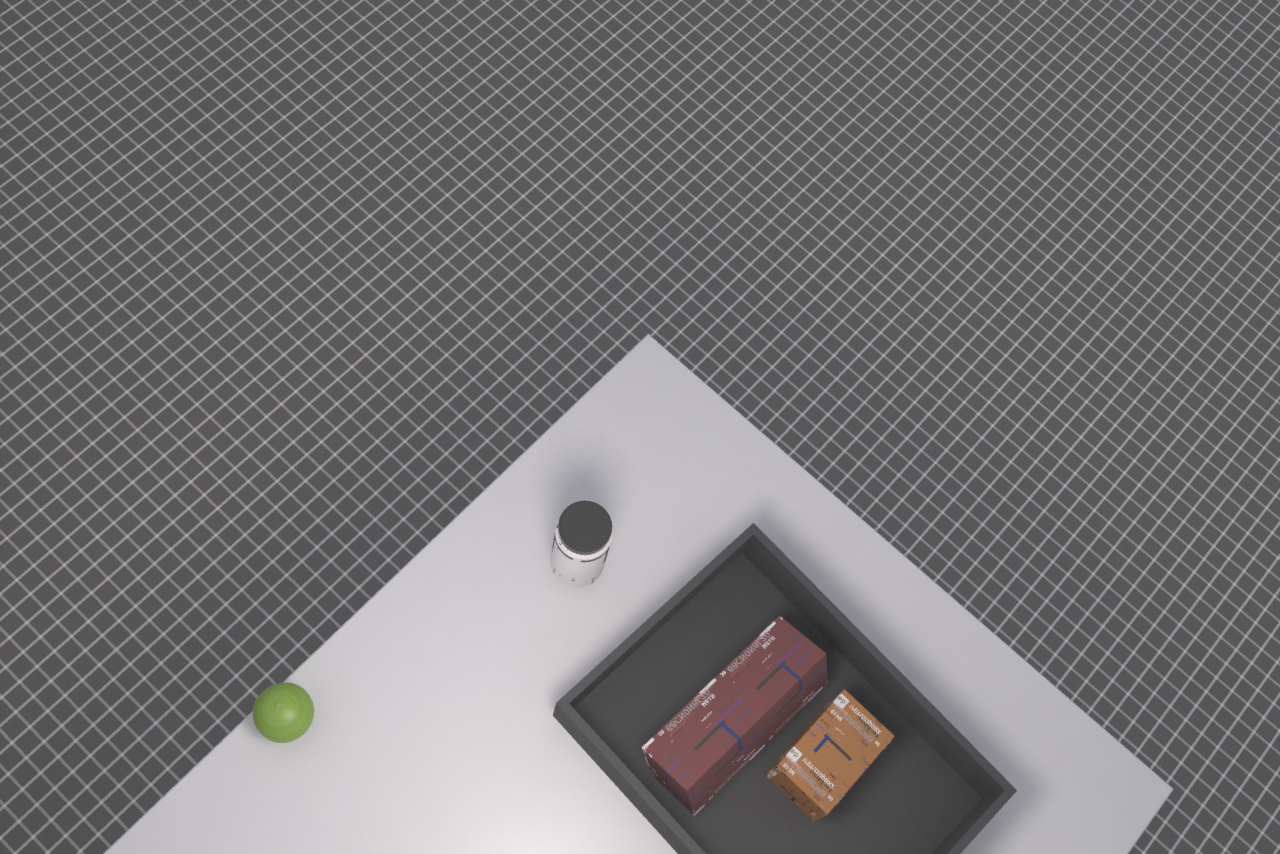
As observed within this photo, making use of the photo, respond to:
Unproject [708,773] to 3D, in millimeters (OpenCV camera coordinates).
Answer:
(71, 359, 1396)

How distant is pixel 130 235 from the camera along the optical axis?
8.117 feet

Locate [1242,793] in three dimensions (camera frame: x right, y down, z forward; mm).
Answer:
(1032, 627, 2306)

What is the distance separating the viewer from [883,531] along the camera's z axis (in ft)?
7.92

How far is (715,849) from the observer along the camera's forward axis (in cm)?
144.7

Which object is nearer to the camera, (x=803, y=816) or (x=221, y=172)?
(x=803, y=816)

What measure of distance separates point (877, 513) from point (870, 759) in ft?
3.37

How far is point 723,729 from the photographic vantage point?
141.4cm

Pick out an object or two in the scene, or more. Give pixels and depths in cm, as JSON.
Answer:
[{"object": "box", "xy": [829, 755], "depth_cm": 143.2}]

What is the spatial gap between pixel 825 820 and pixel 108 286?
1.66 meters

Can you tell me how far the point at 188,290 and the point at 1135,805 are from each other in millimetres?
1793

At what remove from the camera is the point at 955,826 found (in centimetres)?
148.4

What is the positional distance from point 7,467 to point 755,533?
1432 mm

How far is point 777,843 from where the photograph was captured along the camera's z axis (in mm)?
1457

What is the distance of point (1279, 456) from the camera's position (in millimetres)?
2560

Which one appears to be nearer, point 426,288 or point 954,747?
point 954,747

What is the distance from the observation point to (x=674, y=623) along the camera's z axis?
1.54m

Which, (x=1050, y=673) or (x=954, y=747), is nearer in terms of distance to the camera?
(x=954, y=747)
